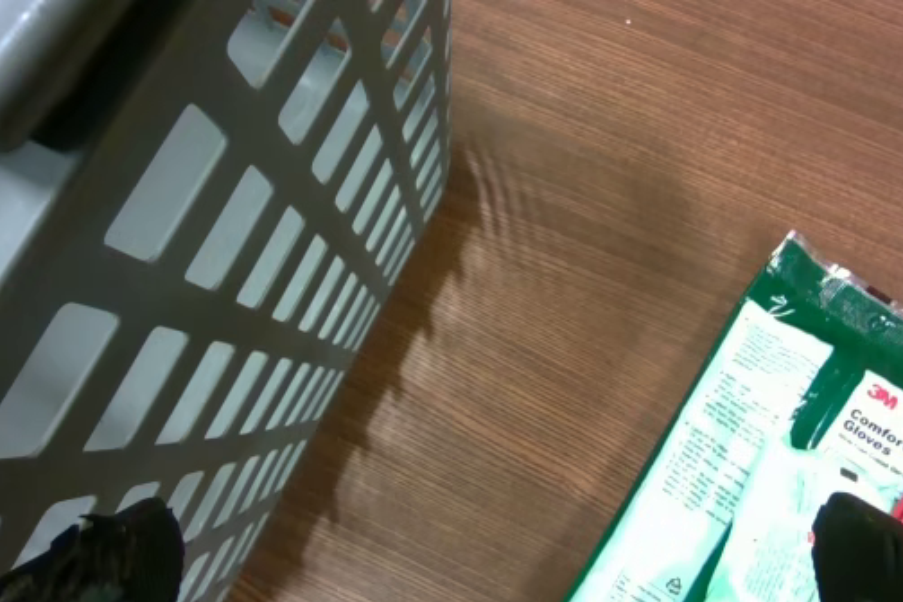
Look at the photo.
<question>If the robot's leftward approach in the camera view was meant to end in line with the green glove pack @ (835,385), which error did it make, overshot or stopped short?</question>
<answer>Overshot</answer>
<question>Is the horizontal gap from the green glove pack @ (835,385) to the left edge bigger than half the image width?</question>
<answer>Yes</answer>
